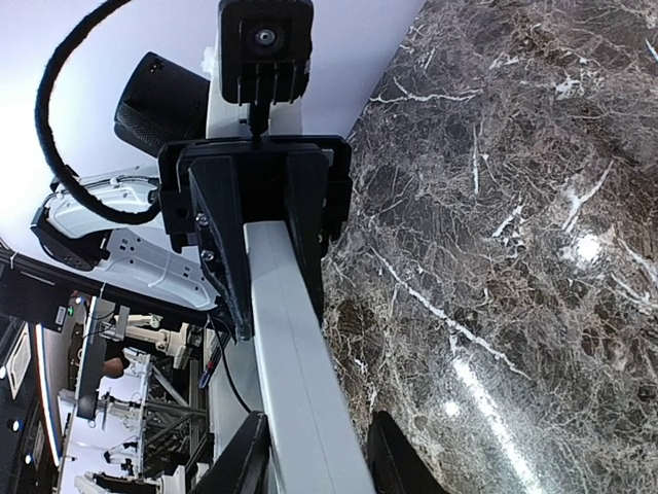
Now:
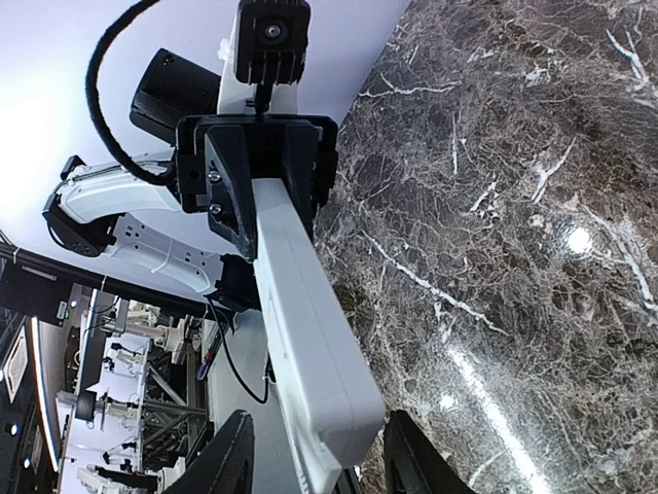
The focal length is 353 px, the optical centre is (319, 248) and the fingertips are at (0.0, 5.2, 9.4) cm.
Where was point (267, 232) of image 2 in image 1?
[264, 317]
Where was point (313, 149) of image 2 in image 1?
[321, 182]
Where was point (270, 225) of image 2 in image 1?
[268, 308]
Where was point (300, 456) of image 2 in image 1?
out of view
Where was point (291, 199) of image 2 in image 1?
[295, 254]
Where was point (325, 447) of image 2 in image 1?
out of view
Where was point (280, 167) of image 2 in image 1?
[282, 206]
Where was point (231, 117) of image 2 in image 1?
[222, 143]
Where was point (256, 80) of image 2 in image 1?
[248, 100]
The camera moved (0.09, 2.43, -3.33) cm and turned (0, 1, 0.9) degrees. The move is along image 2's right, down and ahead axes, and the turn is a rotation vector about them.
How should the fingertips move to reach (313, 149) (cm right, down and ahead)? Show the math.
Same point in image 1: (321, 182)
Lens distortion: small
Corrected for the turn = (321, 182) rotated by (0, -1, -0.9) degrees = (314, 182)
Parallax in y = 182 − 149 = 33 px
Pixels from centre = 182 − 248 = -66 px
Depth = (focal length × move down − pixels from centre × move ahead) ÷ parallax = (353 × 2.43 − (-66) × (-3.33)) ÷ 33 = (857.79 − 219.78) ÷ 33 = 638.01 ÷ 33 = 19.3 cm
Right of the camera = (x − centre x) × depth ÷ focal length = (313 − 319) × 19.3 ÷ 353 = -0.3 cm
Down from the camera = (y − centre y) × depth ÷ focal length = (149 − 248) × 19.3 ÷ 353 = -5.4 cm
From the fingertips = (right, down, depth) − fingertips = (-0.3, -5.4, 19.3) − (0.0, 5.2, 9.4) = (-0.3, -10.6, 9.9) cm
Would the fingertips close on that exact spot? no
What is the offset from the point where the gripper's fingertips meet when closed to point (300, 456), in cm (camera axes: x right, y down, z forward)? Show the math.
Same point in image 1: out of view, so can't triangulate
Depth ≈ 8.8 cm
Right of the camera ≈ -0.5 cm
Down from the camera ≈ 5.9 cm
From the fingertips = (right, down, depth) − fingertips = (-0.5, 5.9, 8.8) − (0.0, 5.2, 9.4) = (-0.5, 0.7, -0.6) cm
Would the fingertips close on that exact spot? yes
